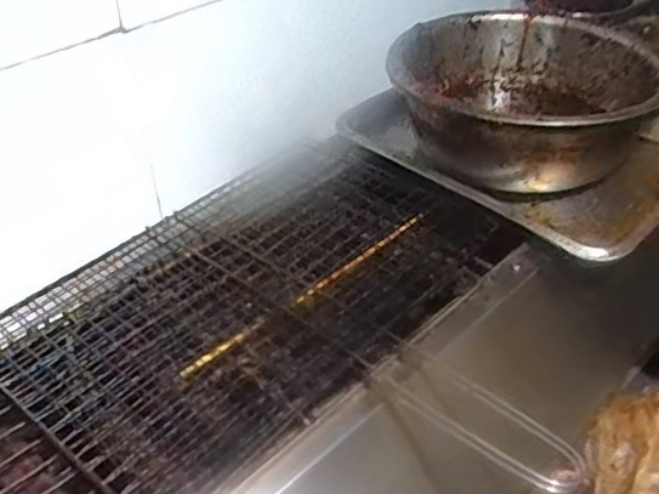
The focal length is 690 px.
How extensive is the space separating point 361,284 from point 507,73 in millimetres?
371

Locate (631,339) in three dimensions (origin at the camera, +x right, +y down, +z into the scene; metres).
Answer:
(0.314, 0.096, 0.711)

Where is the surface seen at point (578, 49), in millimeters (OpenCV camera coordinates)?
(272, -217, 751)

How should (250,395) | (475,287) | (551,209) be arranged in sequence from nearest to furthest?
(250,395), (475,287), (551,209)

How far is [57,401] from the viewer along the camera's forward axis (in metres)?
0.477

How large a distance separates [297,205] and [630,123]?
320 mm

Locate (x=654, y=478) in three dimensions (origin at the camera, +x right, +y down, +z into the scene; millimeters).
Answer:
(284, 202, 597)

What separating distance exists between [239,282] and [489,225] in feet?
0.738

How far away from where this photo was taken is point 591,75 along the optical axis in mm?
755

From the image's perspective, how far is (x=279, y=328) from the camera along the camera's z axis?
1.744 feet

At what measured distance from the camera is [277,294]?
558mm

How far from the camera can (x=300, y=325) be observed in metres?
0.533

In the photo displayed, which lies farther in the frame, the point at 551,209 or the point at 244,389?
the point at 551,209

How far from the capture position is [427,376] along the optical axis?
1.658ft

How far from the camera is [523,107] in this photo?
81.4 cm

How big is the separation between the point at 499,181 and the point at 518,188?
0.073 ft

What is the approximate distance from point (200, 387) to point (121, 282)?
5.46 inches

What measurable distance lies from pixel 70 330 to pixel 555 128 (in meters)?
0.423

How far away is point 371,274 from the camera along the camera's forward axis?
0.577 metres

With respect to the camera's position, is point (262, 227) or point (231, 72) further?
point (231, 72)

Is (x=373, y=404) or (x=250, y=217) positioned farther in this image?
(x=250, y=217)

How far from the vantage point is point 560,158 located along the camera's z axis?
62.2 centimetres

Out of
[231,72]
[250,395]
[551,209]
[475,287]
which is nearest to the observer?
[250,395]
